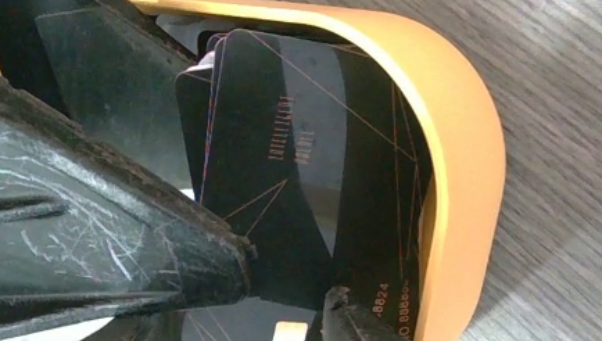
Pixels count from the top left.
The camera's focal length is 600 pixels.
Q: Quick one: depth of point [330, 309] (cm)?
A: 12.1 cm from the camera.
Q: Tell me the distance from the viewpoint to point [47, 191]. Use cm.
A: Approximately 10.1 cm.
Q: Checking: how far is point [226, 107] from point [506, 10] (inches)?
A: They're about 2.7 in apart.
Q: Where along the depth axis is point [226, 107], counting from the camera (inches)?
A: Depth: 5.3 in.
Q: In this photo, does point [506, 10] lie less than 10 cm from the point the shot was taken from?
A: No
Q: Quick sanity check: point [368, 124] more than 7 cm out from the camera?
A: Yes
